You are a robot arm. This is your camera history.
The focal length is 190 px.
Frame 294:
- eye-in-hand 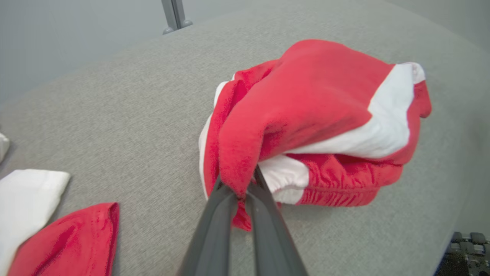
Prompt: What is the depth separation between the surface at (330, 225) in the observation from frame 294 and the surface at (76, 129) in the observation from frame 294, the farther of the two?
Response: 36 mm, approximately.

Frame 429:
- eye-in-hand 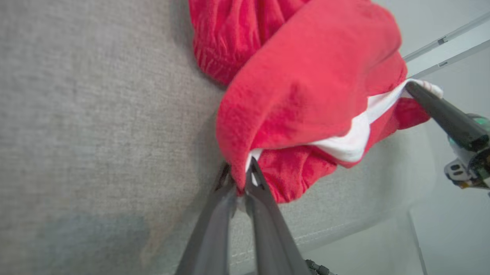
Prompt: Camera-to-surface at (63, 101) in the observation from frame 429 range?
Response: 76 mm from the camera.

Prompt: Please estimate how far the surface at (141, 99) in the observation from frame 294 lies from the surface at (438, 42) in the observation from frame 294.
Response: Looks like 544 mm.

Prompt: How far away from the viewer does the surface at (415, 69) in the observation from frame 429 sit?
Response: About 1055 mm.

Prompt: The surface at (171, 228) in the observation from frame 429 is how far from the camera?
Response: 92 mm, roughly.

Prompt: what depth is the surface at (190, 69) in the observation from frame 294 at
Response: I'd estimate 254 mm.

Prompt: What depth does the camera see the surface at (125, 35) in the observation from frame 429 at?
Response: It's about 97 mm away.

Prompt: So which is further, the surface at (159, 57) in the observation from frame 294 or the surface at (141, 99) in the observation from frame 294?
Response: The surface at (159, 57) in the observation from frame 294, by depth.

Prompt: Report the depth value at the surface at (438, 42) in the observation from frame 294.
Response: 347 mm.

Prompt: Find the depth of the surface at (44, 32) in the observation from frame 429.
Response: Estimated at 76 mm.

